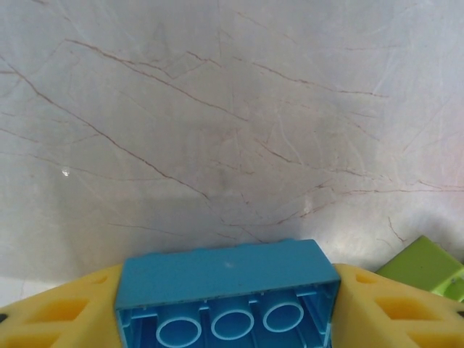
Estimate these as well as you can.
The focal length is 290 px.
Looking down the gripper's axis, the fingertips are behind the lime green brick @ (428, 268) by 0.012 m.
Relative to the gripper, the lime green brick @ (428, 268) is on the right.
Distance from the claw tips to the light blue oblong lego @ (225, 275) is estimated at 0.012 m.
